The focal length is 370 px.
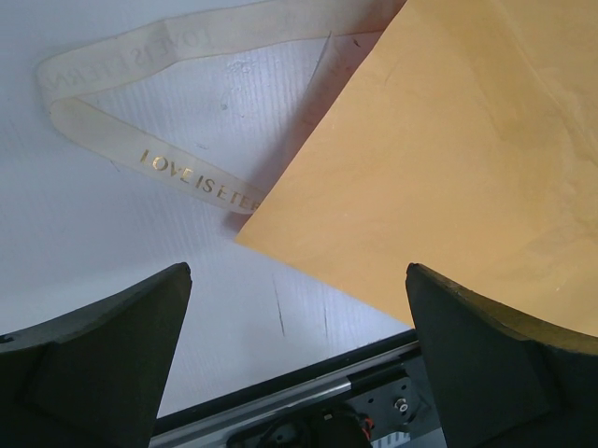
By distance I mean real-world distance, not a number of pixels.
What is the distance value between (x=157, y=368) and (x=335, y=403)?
0.980ft

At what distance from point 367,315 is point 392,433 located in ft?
0.54

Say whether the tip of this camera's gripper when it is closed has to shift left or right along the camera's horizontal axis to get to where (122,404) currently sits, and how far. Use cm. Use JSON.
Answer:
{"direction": "left", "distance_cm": 4.1}

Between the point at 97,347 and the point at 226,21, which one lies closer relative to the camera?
the point at 97,347

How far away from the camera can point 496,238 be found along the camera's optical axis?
0.34m

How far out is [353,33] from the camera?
24.8 centimetres

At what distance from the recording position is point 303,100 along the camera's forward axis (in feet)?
0.83

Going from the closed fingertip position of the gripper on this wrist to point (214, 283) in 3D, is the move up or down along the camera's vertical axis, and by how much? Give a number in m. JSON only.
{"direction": "down", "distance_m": 0.029}

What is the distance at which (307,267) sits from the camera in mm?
289

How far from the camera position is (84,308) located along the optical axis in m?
0.09

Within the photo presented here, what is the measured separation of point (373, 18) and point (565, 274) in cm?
37.2

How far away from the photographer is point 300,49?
239mm

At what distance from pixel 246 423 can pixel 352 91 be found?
30.1 centimetres

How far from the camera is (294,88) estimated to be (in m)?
0.25

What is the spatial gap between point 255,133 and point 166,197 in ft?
0.25

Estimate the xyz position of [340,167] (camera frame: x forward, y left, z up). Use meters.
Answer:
(0.261, -0.037, 0.042)

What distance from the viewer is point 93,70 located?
0.691ft

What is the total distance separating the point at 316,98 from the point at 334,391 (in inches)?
10.89

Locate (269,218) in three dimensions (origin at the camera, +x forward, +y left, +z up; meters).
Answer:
(0.258, 0.015, 0.004)

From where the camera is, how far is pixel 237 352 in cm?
30.1

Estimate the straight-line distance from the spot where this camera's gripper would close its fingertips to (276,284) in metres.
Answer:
0.15

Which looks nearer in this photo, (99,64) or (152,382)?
(152,382)

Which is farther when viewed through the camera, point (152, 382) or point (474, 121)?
point (474, 121)

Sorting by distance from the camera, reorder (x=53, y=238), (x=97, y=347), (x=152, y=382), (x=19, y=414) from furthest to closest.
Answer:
(x=53, y=238)
(x=152, y=382)
(x=97, y=347)
(x=19, y=414)

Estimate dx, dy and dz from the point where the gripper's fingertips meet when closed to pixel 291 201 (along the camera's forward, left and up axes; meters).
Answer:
(0.110, -0.003, 0.034)

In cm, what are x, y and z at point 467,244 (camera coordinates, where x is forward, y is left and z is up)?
(33.4, -17.2, -2.0)

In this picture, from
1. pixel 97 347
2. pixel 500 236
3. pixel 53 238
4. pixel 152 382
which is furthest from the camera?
pixel 500 236
